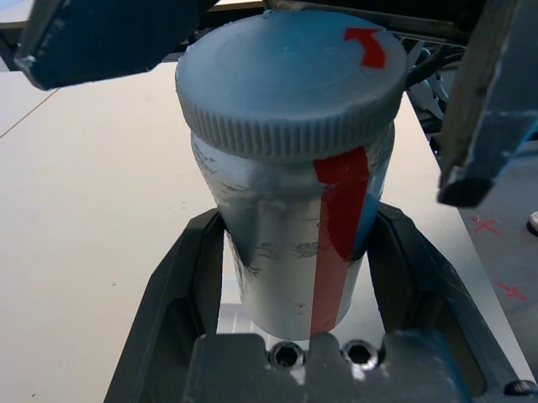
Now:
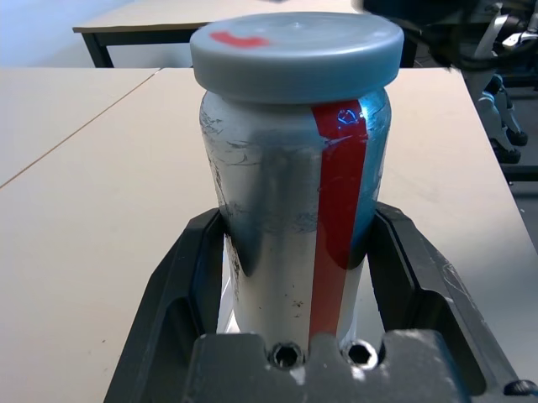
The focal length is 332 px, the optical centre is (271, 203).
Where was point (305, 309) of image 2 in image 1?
moved
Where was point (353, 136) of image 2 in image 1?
moved
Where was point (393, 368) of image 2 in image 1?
on the gripper
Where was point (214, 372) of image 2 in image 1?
on the gripper
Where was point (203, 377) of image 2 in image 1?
on the gripper
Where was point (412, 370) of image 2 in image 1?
on the gripper
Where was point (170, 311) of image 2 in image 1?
on the gripper
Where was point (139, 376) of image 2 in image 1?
on the gripper
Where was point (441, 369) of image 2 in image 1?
on the gripper
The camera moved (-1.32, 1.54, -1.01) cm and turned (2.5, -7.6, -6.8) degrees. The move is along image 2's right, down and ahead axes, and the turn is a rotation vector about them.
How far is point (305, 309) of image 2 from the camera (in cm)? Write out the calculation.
Match in image 1: it moved, so can't triangulate
Estimated depth ≈ 12.7 cm
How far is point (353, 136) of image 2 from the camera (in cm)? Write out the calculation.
Match in image 1: it moved, so can't triangulate
Estimated depth ≈ 8.7 cm
